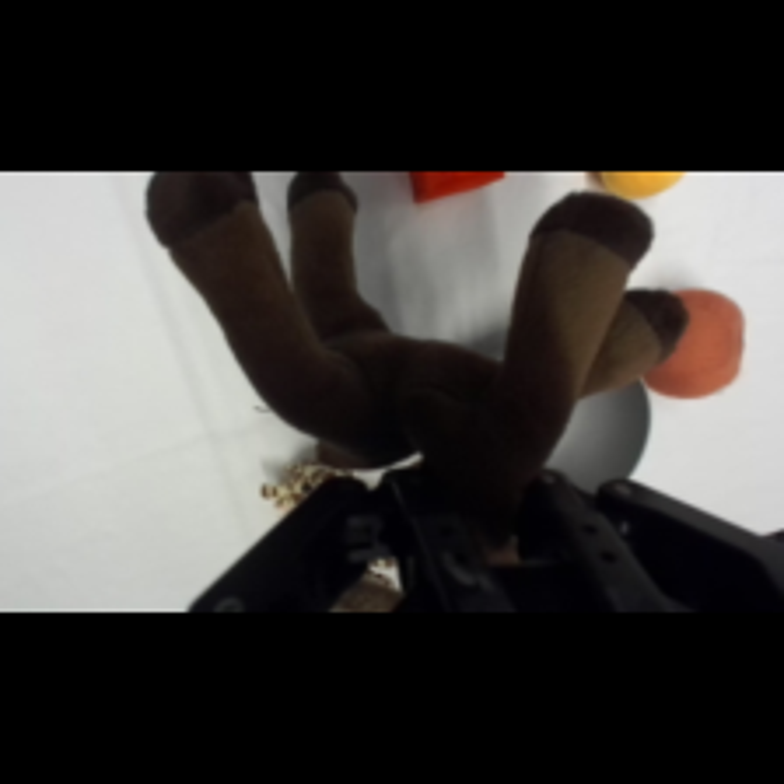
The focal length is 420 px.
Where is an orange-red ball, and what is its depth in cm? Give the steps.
Location: (708, 358)
Edge pixels: (684, 398), (724, 297)
Span in the image = sqrt((724 - 684)**2 + (398 - 297)**2) = 109 px
Actual span ~ 8.5 cm
Depth = focal length * actual span / span in the image = 420 * 8.5 / 109 = 32.8 cm
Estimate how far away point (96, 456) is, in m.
0.377
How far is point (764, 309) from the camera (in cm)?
40.6
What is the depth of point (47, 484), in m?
0.380
